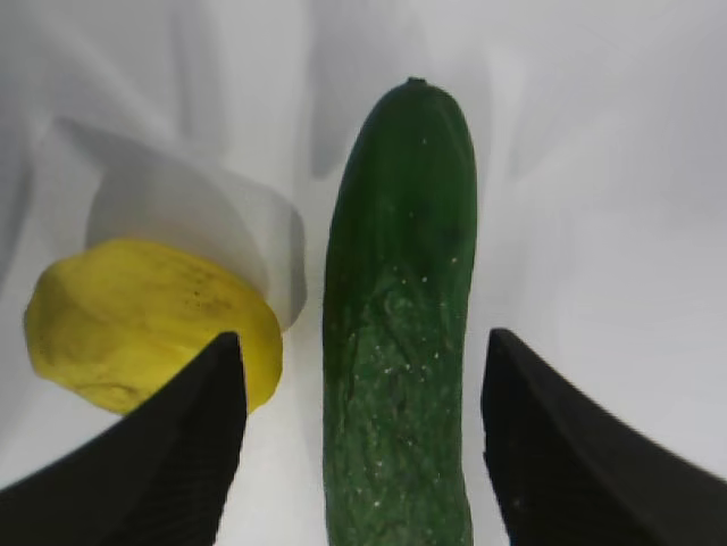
Work out how far the point at 287,46 is from the camera's viewpoint.
17.4 centimeters.
At what distance from the camera does the point at 200,241 appear?
19.0 centimeters.
I wonder if the point at 144,275 is further away from the camera than the point at 588,253.
No.
Tell me the distance between the camera and the point at 677,93.
17.5 centimeters.
Please verify whether the lens is less than 9 centimeters from the point at 176,41.
No.
how far away is the point at 44,46 from the camera in this shot
17.5 centimeters.
